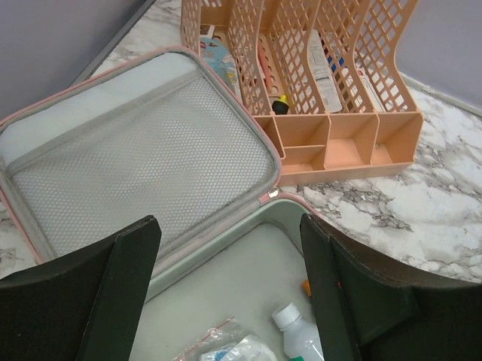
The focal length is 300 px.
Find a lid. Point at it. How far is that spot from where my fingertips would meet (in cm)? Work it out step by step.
Where the fingertips would meet: at (229, 221), depth ~ 14.9 cm
Lid: at (153, 138), depth ~ 31.7 cm
Ahead = object depth - fingertip depth = 31.7 - 14.9 = 16.8 cm
Right of the fingertips ~ -9.0 cm
Down from the fingertips ~ -6.8 cm
Total distance = sqrt(ahead**2 + right**2 + down**2) = sqrt(16.8**2 + (-9.0)**2 + (-6.8)**2) = 20.2 cm
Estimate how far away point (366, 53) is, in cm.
53.1
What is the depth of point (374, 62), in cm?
51.3
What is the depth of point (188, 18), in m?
0.444
